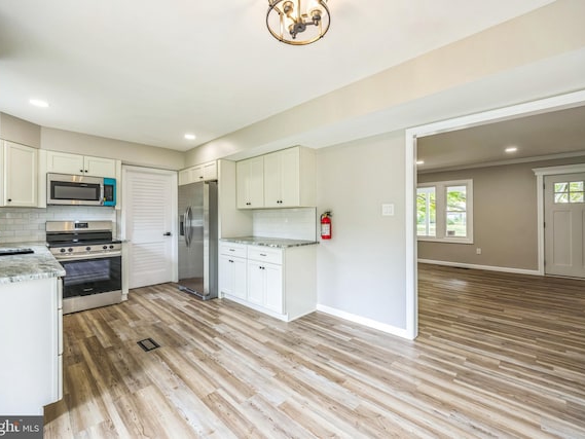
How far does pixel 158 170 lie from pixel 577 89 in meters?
5.30

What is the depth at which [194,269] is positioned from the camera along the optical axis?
4310 mm

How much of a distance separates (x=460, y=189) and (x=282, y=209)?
4.67 m

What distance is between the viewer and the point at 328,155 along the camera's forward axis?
3532mm

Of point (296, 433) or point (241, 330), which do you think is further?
point (241, 330)

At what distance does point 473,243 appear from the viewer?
6109 millimetres

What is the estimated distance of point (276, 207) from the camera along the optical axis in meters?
3.78

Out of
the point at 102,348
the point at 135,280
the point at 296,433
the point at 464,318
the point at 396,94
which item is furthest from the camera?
the point at 135,280

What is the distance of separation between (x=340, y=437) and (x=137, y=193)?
15.0ft

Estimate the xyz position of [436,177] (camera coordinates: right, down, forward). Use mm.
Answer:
(3563, -1037, 6695)

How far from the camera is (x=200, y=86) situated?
258 cm

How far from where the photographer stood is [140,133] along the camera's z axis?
399cm

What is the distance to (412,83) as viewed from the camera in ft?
6.80

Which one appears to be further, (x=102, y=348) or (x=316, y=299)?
(x=316, y=299)

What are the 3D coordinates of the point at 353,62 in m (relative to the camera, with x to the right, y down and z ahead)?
(0.48, -1.23, 2.14)

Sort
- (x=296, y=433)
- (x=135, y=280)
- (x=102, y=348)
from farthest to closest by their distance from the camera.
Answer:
(x=135, y=280), (x=102, y=348), (x=296, y=433)

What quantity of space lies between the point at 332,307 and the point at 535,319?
2.41 meters

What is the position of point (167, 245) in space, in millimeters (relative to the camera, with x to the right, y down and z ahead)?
(-2255, 467, 5054)

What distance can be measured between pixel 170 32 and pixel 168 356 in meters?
2.57

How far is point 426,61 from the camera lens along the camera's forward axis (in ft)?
6.56

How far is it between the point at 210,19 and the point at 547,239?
6.72m

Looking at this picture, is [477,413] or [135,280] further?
[135,280]

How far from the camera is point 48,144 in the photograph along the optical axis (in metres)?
3.79
